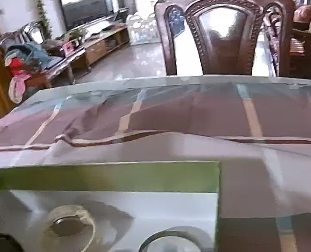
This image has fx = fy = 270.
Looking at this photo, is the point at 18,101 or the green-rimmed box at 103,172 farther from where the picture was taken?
The point at 18,101.
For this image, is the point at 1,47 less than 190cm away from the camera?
No.
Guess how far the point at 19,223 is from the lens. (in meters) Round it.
Roughly 0.28m.
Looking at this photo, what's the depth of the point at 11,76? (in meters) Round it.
Roughly 2.93m.
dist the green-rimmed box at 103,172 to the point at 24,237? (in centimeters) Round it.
Roughly 13cm.
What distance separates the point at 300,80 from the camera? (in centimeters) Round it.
Roughly 51cm.
